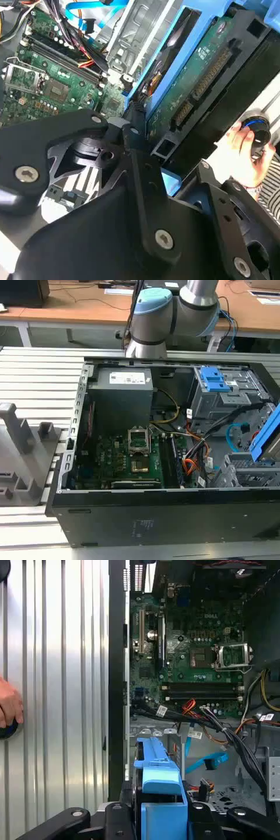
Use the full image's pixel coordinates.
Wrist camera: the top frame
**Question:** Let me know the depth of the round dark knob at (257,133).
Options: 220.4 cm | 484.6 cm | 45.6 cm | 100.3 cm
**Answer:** 45.6 cm

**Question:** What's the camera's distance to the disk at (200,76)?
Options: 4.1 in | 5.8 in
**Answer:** 4.1 in

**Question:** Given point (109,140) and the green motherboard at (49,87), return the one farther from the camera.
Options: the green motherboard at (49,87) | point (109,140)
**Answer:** the green motherboard at (49,87)

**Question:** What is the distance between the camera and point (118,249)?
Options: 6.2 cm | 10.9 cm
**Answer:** 6.2 cm

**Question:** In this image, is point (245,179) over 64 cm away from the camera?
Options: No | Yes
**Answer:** No

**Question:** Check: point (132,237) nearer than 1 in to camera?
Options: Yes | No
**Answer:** No

